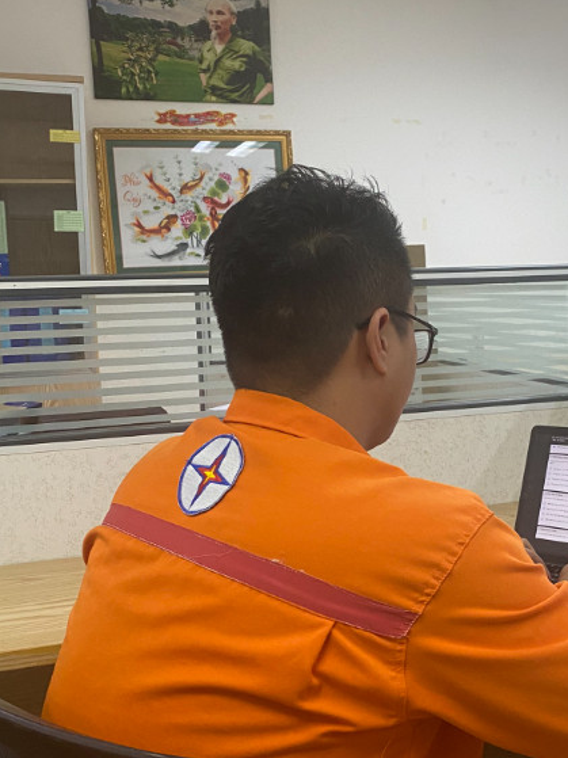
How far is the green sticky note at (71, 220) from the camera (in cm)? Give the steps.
Edges: (53, 221), (84, 221)
Physical span ≈ 13.9 cm
Span in the image = 84 − 53 = 31 px
Focal length ≈ 1000 px
Depth = focal length × physical span ÷ span in the image = 1000 × 13.9 ÷ 31 = 448.4 cm
